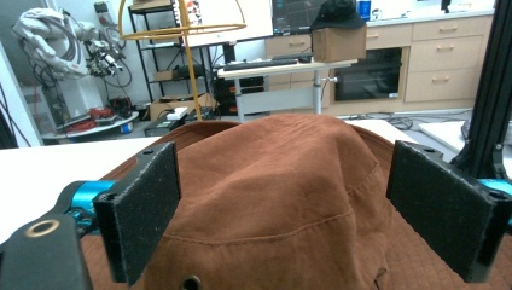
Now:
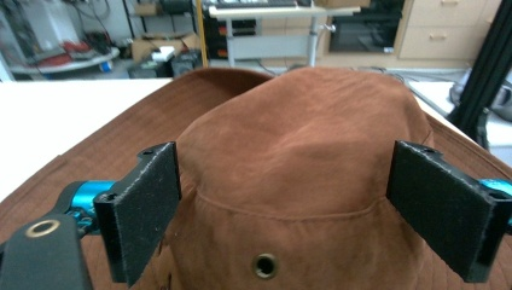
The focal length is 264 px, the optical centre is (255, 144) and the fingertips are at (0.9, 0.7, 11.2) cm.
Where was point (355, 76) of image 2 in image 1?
[308, 119]
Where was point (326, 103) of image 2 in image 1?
[278, 144]
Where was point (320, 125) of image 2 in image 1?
[263, 162]
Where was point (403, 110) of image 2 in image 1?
[336, 145]
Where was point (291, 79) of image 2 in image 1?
[251, 125]
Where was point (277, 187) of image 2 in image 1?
[209, 216]
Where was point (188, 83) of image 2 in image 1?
[180, 137]
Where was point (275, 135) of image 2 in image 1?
[223, 174]
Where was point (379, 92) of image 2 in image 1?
[319, 131]
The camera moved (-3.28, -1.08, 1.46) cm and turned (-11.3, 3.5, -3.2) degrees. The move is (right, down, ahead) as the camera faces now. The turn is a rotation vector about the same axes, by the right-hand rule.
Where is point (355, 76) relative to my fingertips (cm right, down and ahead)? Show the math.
Match in image 1: (308, 119)
Lens distortion: small
Without the rotation = (308, 119) rotated by (11.3, -3.5, 3.2) degrees = (296, 68)
Parallax in x = 296 − 355 = -59 px
Pixels from centre = 296 − 255 = 41 px
Depth = (focal length × move right − pixels from centre × move ahead) ÷ parallax = (264 × (-3.28) − 41 × 1.46) ÷ (-59) = (-865.92 − 59.86) ÷ (-59) = -925.78 ÷ (-59) = 15.7 cm
Right of the camera = (x − centre x) × depth ÷ focal length = (355 − 255) × 15.7 ÷ 264 = 5.9 cm
Down from the camera = (y − centre y) × depth ÷ focal length = (76 − 144) × 15.7 ÷ 264 = -4.0 cm
From the fingertips = (right, down, depth) − fingertips = (5.9, -4.0, 15.7) − (0.9, 0.7, 11.2) = (5.0, -4.7, 4.5) cm
If I closed now, would that point be between the fingertips? no
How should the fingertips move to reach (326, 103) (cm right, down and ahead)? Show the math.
Match in image 1: (278, 144)
Lens distortion: small
Without the rotation = (278, 144) rotated by (11.3, -3.5, 3.2) degrees = (263, 92)
Parallax in x = 263 − 326 = -63 px
Pixels from centre = 263 − 255 = 8 px
Depth = (focal length × move right − pixels from centre × move ahead) ÷ parallax = (264 × (-3.28) − 8 × 1.46) ÷ (-63) = (-865.92 − 11.68) ÷ (-63) = -877.6 ÷ (-63) = 13.9 cm
Right of the camera = (x − centre x) × depth ÷ focal length = (326 − 255) × 13.9 ÷ 264 = 3.7 cm
Down from the camera = (y − centre y) × depth ÷ focal length = (103 − 144) × 13.9 ÷ 264 = -2.2 cm
From the fingertips = (right, down, depth) − fingertips = (3.7, -2.2, 13.9) − (0.9, 0.7, 11.2) = (2.8, -2.9, 2.7) cm
If I closed now, would that point be between the fingertips? no
